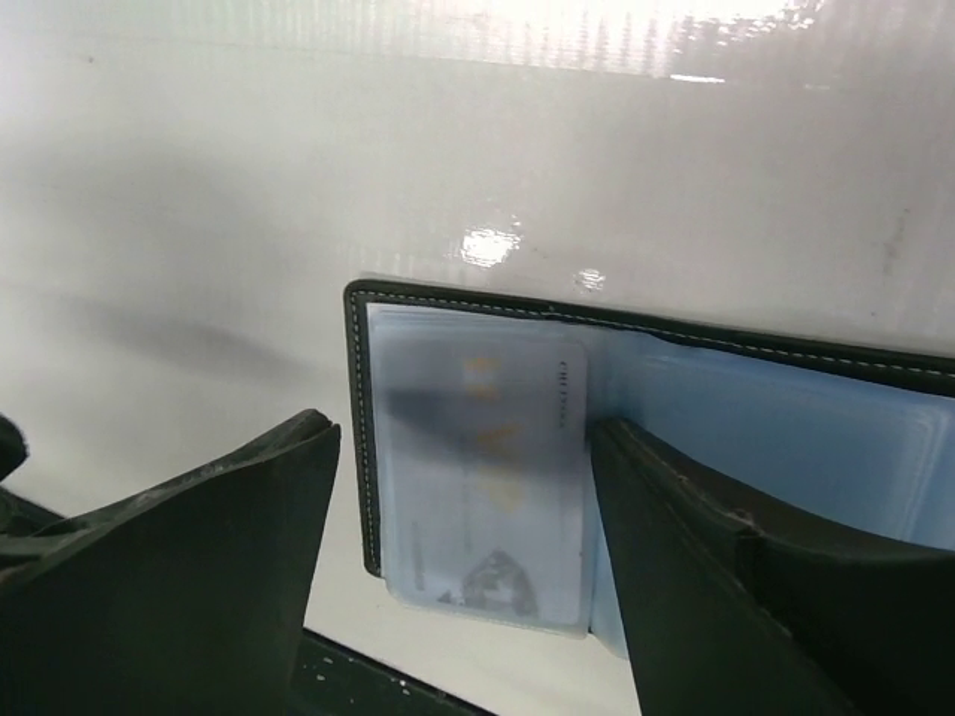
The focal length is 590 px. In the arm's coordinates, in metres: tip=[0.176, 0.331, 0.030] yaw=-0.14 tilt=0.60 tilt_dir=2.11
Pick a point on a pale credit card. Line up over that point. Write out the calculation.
Pale credit card: at (485, 478)
Where the gripper would land: (478, 410)
Error right in the picture ≈ 0.003 m
Error up in the picture ≈ -0.021 m
Picture right, in the arm's axes = (cos(yaw), sin(yaw)) = (cos(-0.14), sin(-0.14)) = (0.990, -0.140)
Picture up, in the arm's axes = (-sin(yaw), cos(yaw)) = (0.140, 0.990)
Move = error right × picture right + error up × picture up = 0.003 × (0.990, -0.140) + (-0.021) × (0.140, 0.990) = (0.000, -0.021) m
Target = tip + move = (0.176, 0.331) + (0.000, -0.021) = (0.176, 0.310) m
Length of the move = √(0.000² + (-0.021)²) = 0.021 m
Lined up already (within 0.02 m)? 0.021 ≥ 0.02, so no
